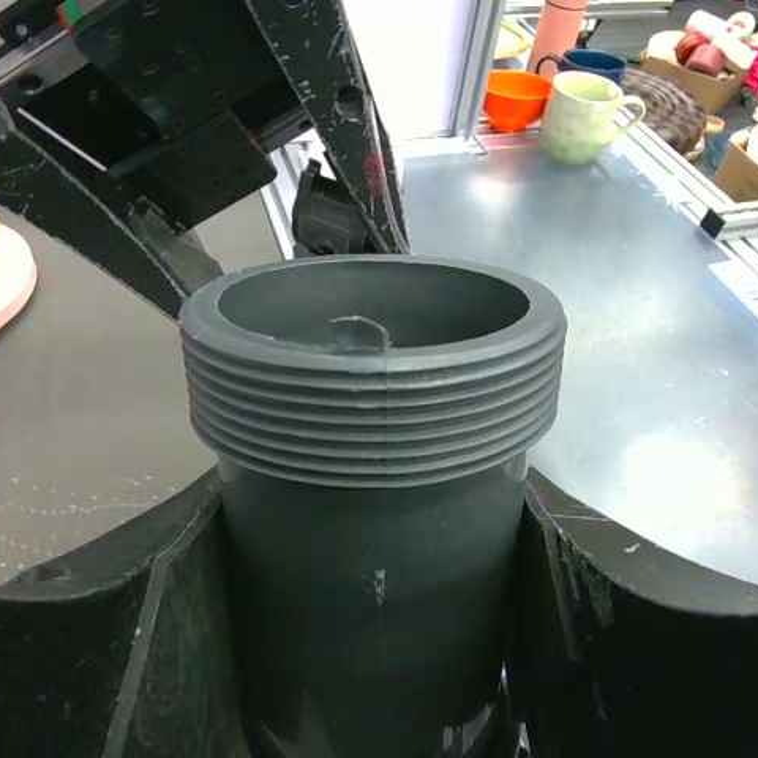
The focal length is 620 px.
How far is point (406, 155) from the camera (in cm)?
80.5
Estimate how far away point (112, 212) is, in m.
0.168
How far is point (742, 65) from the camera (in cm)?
284.5
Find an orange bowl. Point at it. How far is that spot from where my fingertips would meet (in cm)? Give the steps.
Where the fingertips would meet: at (373, 459), depth ~ 14.9 cm
Orange bowl: at (517, 95), depth ~ 86.1 cm
Forward = object depth - fingertip depth = 86.1 - 14.9 = 71.2 cm
Right of the fingertips ~ 20.6 cm
Down from the fingertips ~ -41.9 cm
Straight-line distance = sqrt(forward**2 + right**2 + down**2) = sqrt(71.2**2 + 20.6**2 + (-41.9)**2) = 85.1 cm
